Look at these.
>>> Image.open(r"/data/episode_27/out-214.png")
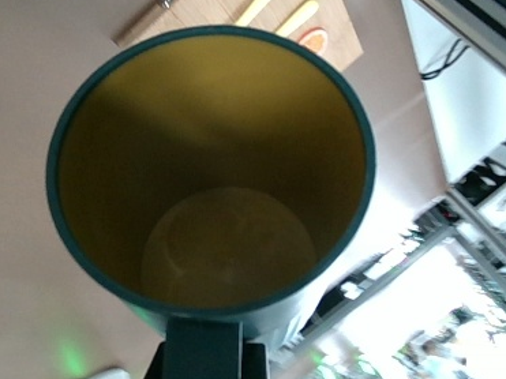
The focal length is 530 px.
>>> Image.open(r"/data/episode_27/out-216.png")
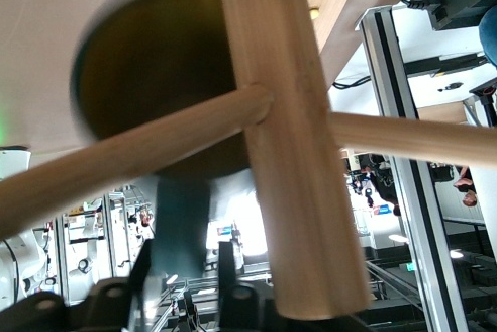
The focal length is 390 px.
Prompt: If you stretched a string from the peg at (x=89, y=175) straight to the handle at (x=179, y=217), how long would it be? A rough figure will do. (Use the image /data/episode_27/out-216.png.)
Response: 2 in

